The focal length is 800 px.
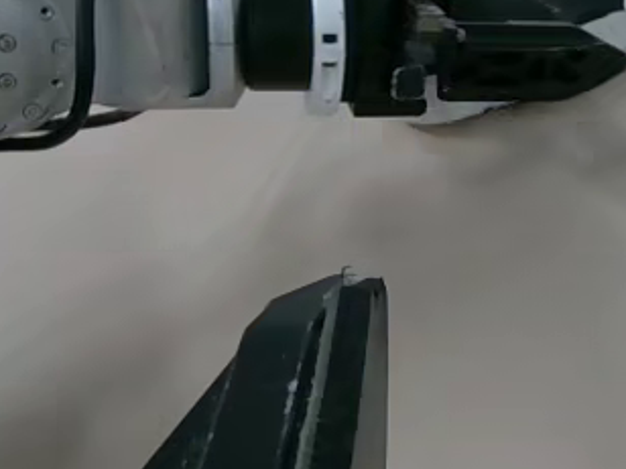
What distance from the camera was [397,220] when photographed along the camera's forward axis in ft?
1.063

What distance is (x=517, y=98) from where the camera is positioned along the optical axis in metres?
0.316

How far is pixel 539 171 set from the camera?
317mm

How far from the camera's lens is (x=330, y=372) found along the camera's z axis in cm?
7.2

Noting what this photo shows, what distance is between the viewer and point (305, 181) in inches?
14.56

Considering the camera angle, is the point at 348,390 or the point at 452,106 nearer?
the point at 348,390

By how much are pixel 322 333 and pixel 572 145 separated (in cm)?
27.3

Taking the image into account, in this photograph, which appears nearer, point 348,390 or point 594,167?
point 348,390

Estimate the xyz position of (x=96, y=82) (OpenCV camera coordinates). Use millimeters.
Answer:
(-75, -54, 299)

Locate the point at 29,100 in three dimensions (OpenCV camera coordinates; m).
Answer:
(-0.095, -0.046, 0.289)

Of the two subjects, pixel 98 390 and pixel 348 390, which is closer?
pixel 348 390

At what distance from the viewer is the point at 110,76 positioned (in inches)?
11.81

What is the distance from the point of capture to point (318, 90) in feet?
1.017

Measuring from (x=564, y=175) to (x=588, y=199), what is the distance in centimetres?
2.0

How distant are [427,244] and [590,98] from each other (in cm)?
11.1

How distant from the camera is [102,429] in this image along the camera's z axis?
29.1 centimetres

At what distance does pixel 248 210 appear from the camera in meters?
0.367

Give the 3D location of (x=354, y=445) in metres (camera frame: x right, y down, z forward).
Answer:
(0.004, 0.017, 0.066)

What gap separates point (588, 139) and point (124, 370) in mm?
205

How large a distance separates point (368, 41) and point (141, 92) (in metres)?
0.086

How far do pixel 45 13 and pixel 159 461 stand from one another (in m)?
0.248
